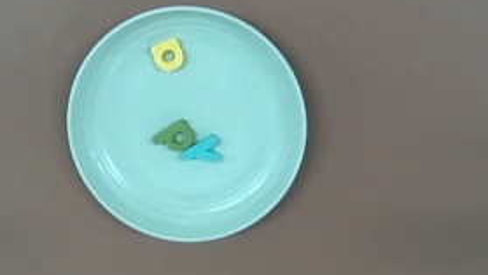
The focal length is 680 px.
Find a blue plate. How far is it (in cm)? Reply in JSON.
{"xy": [233, 90], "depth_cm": 57.1}
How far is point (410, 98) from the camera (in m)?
0.568
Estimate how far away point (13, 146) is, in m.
0.599
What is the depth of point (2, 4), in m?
0.575
